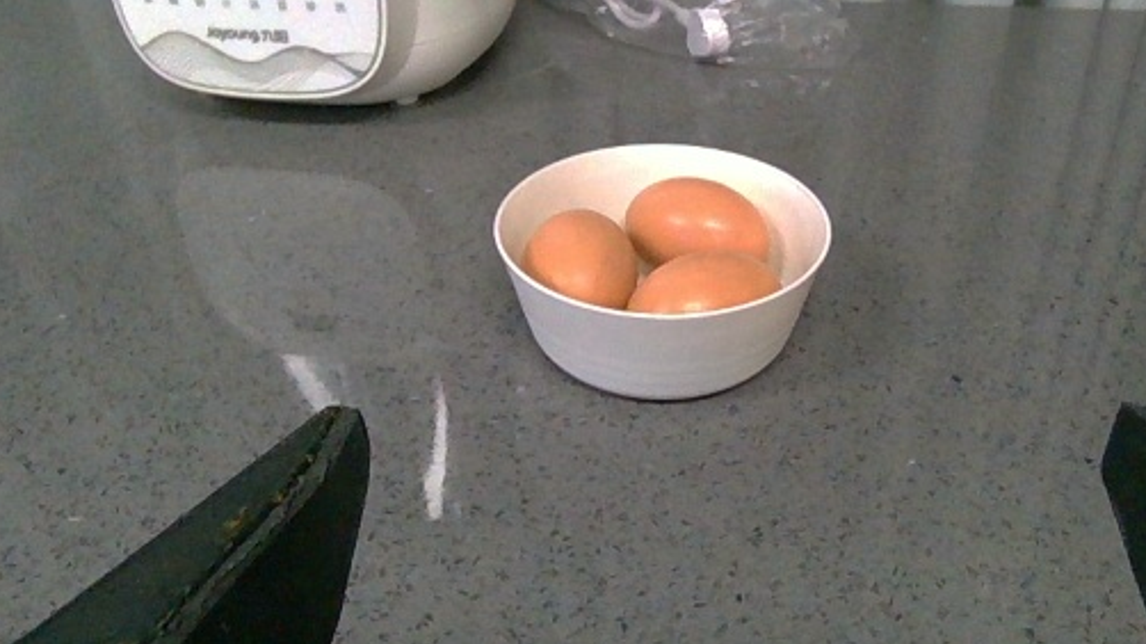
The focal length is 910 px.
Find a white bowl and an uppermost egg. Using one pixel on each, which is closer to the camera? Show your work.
White bowl: pixel (635, 355), depth ≈ 29.2 cm
Uppermost egg: pixel (681, 215), depth ≈ 34.8 cm
Depths: 29.2 < 34.8
Closer: white bowl
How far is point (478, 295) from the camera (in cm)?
36.9
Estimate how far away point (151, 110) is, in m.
0.53
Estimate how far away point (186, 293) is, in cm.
37.0
